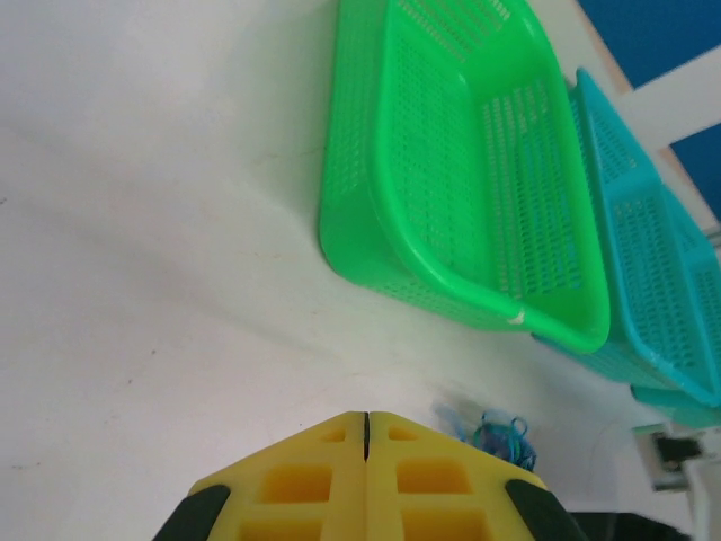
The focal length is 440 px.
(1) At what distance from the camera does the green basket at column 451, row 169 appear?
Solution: Roughly 0.434m.
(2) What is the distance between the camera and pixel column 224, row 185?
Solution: Pixel column 224, row 185 sits about 0.261m away.
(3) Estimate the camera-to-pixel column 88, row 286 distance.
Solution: Around 0.198m.
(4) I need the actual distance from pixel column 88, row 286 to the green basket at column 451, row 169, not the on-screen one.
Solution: About 0.334m.
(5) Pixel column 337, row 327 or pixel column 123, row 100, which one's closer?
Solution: Pixel column 123, row 100, it seems.
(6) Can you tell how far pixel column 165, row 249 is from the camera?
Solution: It's about 0.226m away.
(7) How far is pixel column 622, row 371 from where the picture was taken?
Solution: About 0.475m from the camera.
